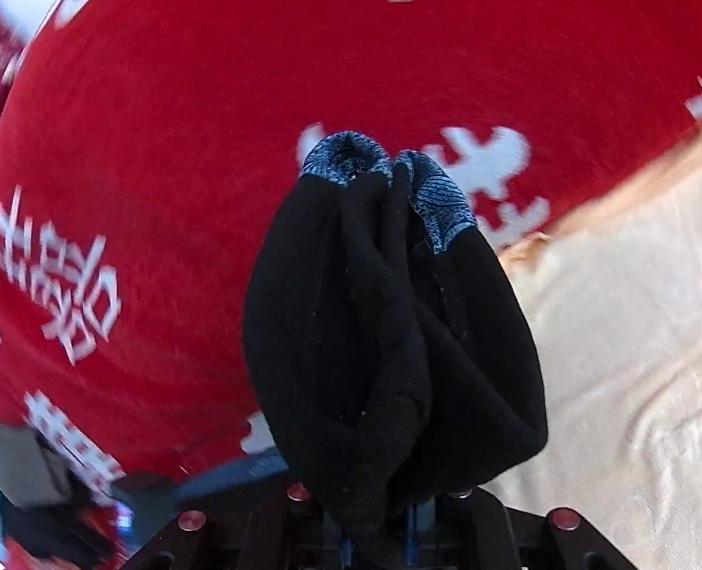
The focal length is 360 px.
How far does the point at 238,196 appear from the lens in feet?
0.787

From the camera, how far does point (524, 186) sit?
0.214 meters

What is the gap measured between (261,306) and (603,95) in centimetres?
23.8

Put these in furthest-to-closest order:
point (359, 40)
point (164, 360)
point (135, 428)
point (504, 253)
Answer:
1. point (135, 428)
2. point (164, 360)
3. point (504, 253)
4. point (359, 40)

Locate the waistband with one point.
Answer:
[384,174]

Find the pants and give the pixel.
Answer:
(390, 342)

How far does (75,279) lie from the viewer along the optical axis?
0.326 meters

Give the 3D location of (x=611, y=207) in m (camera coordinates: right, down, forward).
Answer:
(0.203, -0.069, 0.226)

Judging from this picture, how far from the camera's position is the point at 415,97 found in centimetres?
19.0

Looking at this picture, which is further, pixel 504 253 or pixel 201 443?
pixel 201 443

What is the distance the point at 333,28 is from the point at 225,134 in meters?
0.098

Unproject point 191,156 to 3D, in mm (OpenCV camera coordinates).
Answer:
(-114, -94, 228)

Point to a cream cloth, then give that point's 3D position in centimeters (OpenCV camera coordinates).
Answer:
(675,371), at (20.8, 4.8, 15.5)

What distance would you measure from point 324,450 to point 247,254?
217mm

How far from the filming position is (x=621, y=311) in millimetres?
202

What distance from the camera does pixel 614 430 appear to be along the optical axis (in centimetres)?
16.7

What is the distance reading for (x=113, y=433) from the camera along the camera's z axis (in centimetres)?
48.0

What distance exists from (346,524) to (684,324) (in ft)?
0.816

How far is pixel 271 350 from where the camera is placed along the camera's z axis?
0.257 ft

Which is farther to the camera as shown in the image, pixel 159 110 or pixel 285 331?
pixel 159 110
